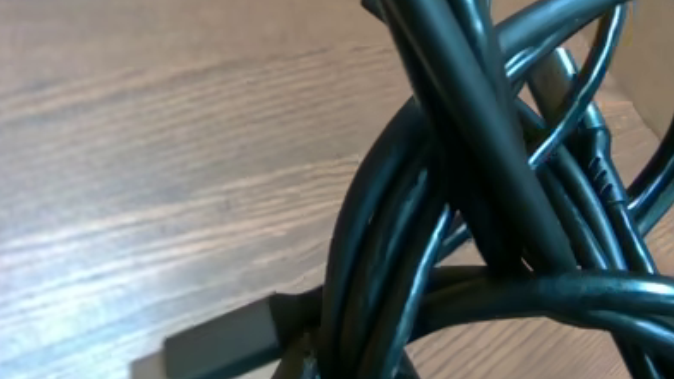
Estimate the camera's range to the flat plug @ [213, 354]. Approximately 9.8 centimetres.
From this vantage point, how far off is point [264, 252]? I'd estimate 44.8 centimetres.
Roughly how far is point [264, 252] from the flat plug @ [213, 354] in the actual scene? They're about 35.2 centimetres apart.
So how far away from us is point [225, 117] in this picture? Point [225, 117] sits about 48.8 centimetres away.
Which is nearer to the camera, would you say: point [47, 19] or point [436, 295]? Point [436, 295] is closer to the camera.
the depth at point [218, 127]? Roughly 48.1 centimetres.
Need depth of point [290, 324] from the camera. It's 9.7 centimetres away.
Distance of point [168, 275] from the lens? 40.6 centimetres or so.
